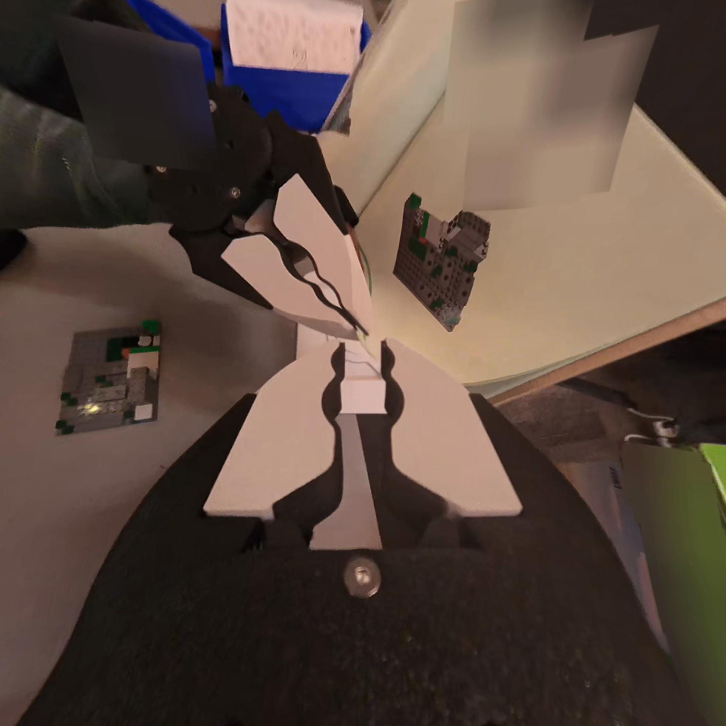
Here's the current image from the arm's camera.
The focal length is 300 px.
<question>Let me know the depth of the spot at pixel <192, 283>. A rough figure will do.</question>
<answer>0.44 m.</answer>
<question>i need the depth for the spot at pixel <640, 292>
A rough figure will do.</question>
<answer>Approximately 0.12 m.</answer>
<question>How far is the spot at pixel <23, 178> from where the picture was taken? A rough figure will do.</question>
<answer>It's about 0.22 m away.</answer>
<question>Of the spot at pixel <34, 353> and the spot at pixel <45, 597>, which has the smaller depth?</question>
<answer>The spot at pixel <45, 597> is closer.</answer>
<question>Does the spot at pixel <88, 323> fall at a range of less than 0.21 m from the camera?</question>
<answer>No.</answer>
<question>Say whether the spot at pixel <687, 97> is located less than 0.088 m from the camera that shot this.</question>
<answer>No.</answer>
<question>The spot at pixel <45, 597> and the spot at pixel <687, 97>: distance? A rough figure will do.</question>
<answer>Approximately 0.54 m.</answer>
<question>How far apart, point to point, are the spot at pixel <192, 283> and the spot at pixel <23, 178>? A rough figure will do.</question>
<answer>Approximately 0.22 m.</answer>
